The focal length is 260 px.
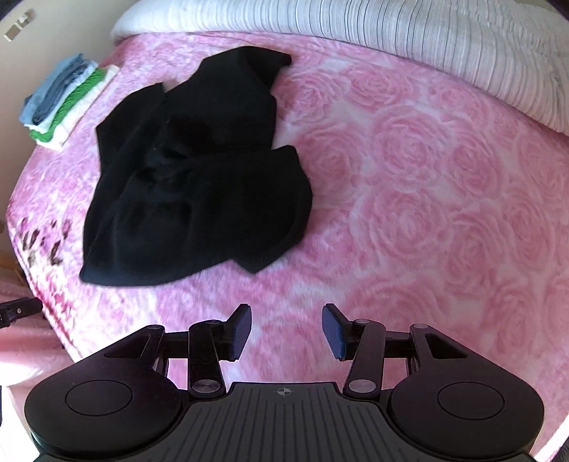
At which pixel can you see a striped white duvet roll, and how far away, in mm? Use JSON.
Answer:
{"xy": [426, 46], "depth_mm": 315}

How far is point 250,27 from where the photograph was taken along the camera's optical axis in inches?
17.80

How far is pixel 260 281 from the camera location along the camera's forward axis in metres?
0.342

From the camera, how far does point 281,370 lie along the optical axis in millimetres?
305

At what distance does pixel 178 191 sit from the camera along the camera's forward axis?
0.378 meters

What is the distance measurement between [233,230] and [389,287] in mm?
212

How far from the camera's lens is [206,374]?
0.064m

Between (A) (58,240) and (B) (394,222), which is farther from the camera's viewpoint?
(A) (58,240)

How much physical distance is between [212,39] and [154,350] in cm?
72.4

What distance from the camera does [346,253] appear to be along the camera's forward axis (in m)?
0.333

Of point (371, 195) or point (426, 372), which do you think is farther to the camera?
point (371, 195)

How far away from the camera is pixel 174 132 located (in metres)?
0.408

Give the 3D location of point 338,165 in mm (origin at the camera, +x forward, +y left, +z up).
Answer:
(365, -73, 122)

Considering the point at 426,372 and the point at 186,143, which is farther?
the point at 186,143

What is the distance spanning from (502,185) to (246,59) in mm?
513

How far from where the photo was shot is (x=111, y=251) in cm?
37.4

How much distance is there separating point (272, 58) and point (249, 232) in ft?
1.149

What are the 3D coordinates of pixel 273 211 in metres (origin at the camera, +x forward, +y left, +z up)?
(0.346, 0.018, 0.052)
